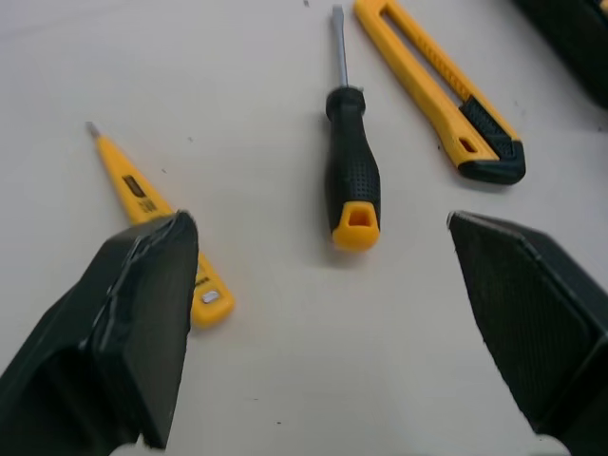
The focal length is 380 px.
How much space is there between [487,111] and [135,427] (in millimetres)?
217

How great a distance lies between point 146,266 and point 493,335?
7.2 centimetres

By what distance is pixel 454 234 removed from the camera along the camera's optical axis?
98mm

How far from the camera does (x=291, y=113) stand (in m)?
0.21

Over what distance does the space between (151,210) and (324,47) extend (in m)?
0.15

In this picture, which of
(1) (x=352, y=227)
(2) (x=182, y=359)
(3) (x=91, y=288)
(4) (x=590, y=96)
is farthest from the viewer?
(4) (x=590, y=96)

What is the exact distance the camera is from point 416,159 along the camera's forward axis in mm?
201

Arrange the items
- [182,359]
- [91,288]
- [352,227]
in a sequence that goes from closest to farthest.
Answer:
[91,288] → [182,359] → [352,227]

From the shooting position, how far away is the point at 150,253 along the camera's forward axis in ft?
0.22

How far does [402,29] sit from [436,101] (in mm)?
70

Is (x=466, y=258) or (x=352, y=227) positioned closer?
(x=466, y=258)

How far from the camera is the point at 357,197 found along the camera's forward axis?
0.566ft

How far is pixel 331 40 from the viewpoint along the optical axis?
241mm

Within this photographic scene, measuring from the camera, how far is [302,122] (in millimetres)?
212

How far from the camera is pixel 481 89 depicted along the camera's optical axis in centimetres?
22.0

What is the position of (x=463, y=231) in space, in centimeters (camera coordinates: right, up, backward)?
(4.0, -0.1, -9.3)

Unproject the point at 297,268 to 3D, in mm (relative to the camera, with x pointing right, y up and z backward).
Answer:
(-3, -19, -174)

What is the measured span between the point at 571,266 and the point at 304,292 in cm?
11.7

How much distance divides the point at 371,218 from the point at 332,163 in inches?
1.45

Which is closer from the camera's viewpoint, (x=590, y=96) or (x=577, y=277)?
(x=577, y=277)

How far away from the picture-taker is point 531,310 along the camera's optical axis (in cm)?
6.7

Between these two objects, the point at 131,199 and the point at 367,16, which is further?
the point at 367,16

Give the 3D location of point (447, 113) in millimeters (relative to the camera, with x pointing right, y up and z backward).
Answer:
(81, 64, -208)
